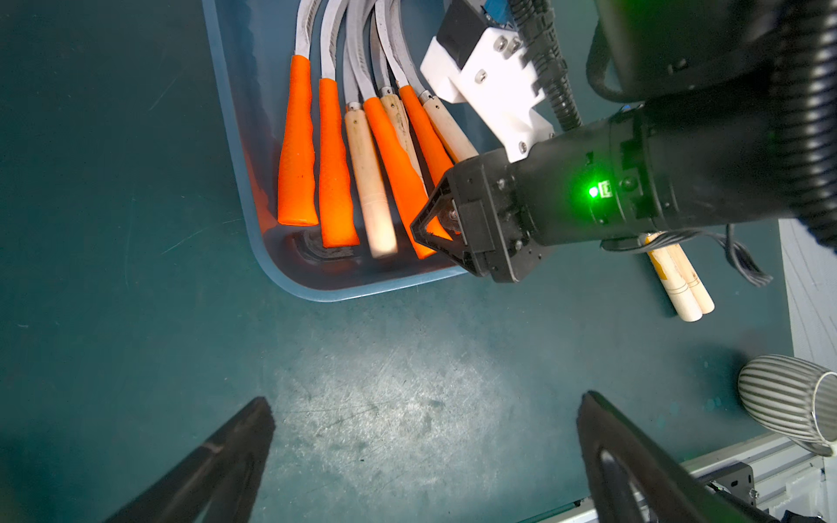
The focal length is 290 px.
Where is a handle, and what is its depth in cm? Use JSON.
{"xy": [294, 204], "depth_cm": 24.9}
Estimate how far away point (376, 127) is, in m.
0.266
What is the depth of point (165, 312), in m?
0.237
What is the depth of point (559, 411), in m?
0.347
